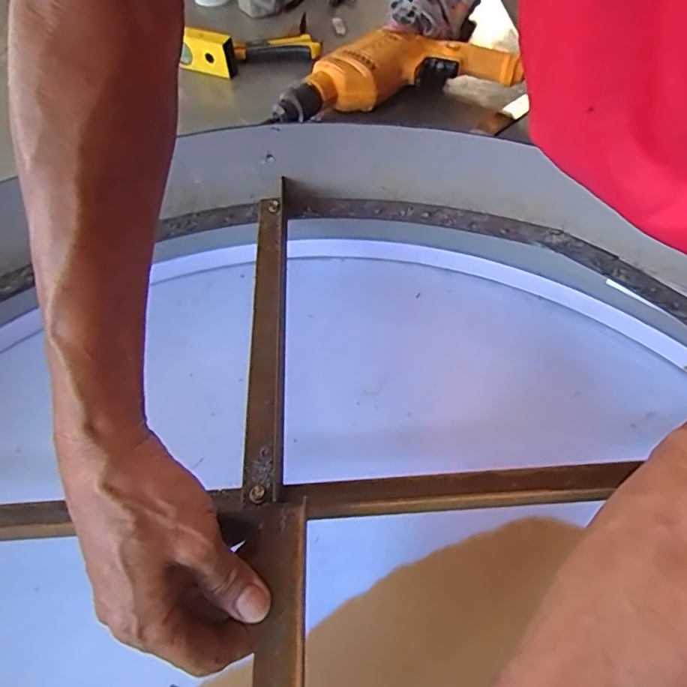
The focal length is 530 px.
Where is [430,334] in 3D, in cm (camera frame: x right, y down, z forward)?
(8.1, -0.9, 50.1)

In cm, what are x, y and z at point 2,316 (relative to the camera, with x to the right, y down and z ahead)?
(-30.8, -2.5, 48.3)

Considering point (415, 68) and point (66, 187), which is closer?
point (66, 187)

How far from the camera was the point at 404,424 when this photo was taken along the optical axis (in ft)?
1.478

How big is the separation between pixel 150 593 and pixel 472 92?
2.296 feet

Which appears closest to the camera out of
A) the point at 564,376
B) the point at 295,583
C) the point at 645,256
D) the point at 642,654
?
the point at 642,654

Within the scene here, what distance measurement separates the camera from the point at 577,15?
25.3 cm

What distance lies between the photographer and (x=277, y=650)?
0.271m

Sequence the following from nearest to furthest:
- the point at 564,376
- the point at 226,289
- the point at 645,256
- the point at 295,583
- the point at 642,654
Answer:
the point at 642,654 < the point at 295,583 < the point at 645,256 < the point at 564,376 < the point at 226,289

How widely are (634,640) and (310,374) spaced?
30.4cm

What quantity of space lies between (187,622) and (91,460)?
0.297 ft

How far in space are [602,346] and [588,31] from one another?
0.294 metres

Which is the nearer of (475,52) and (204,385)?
(204,385)

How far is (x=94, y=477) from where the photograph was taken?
23.6 centimetres

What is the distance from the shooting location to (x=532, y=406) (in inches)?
18.02

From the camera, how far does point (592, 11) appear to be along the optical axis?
0.803 ft

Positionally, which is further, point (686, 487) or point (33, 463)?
point (33, 463)

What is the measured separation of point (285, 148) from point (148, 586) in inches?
13.71

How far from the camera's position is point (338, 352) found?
48.8 centimetres

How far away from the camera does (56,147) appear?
9.19 inches

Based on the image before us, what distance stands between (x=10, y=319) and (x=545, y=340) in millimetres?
491

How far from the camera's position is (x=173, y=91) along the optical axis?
28.4 cm

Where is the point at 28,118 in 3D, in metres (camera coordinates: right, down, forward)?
(-0.137, -0.098, 0.232)
